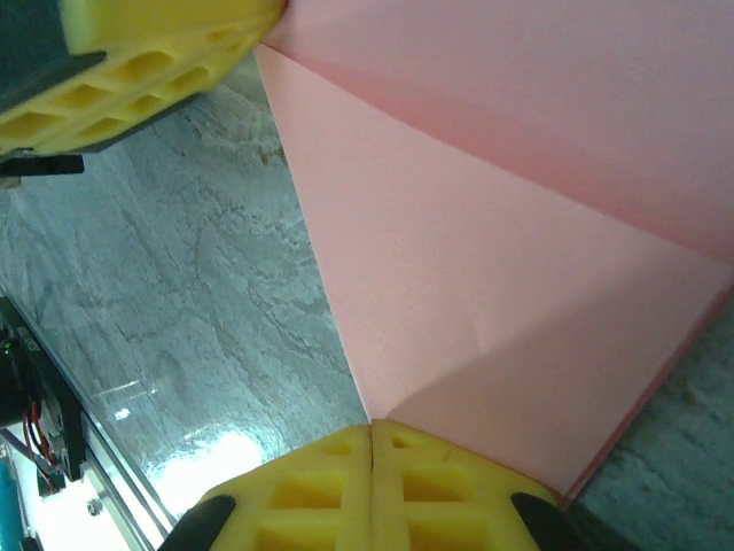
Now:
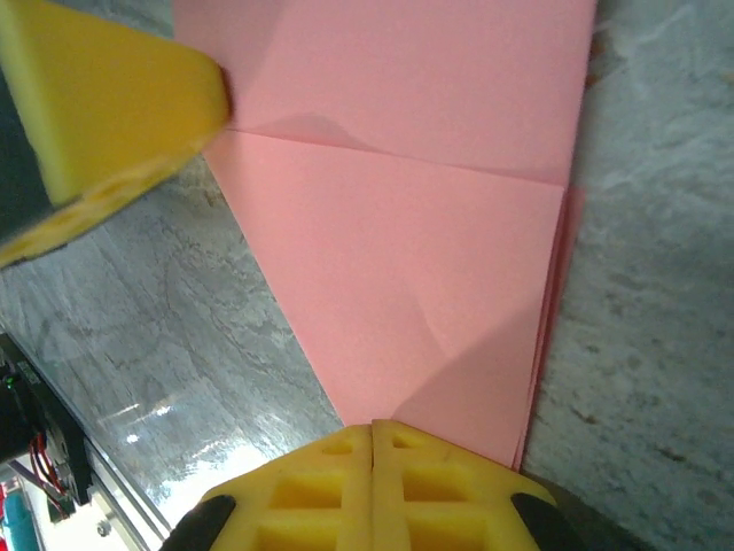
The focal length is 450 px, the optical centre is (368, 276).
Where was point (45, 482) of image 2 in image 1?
[36, 454]
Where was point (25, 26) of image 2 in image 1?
out of view
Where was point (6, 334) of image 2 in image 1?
[6, 298]
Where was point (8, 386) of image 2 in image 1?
[5, 351]
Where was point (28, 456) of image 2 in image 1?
[20, 425]
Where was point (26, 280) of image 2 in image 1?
[34, 242]
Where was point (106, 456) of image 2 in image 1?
[104, 432]
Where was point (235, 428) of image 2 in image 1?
[262, 416]
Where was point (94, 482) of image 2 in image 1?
[88, 458]
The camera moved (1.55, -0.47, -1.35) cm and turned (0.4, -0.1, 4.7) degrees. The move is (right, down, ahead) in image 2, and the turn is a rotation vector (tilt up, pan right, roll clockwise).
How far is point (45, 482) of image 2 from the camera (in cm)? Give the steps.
Match in image 1: (36, 454)
Lens distortion: small
Without the rotation = (36, 454) rotated by (-0.4, 0.1, -4.7) degrees = (52, 484)
Shift in x = 52 - 45 = 7 px, too small to triangulate
Depth by eye ≈ 36.5 cm
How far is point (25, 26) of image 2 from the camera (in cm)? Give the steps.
Match in image 1: out of view, so can't triangulate
Depth by eye ≈ 7.3 cm
